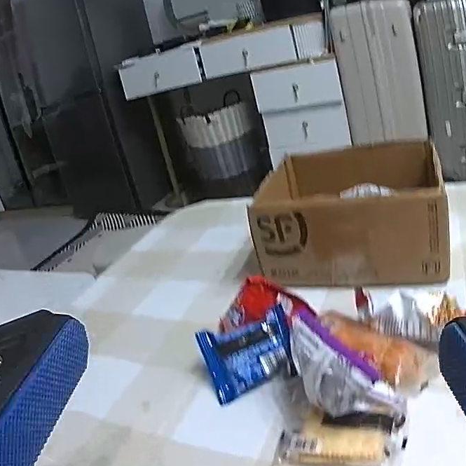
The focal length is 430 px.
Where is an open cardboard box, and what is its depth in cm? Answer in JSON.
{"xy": [349, 231], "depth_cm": 40.5}
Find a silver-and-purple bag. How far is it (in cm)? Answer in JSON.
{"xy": [338, 368], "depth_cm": 26.6}
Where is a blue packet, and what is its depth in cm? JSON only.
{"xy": [244, 357], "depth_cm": 34.2}
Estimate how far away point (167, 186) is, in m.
2.178
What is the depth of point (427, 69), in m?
1.376
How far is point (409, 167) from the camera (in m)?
0.510
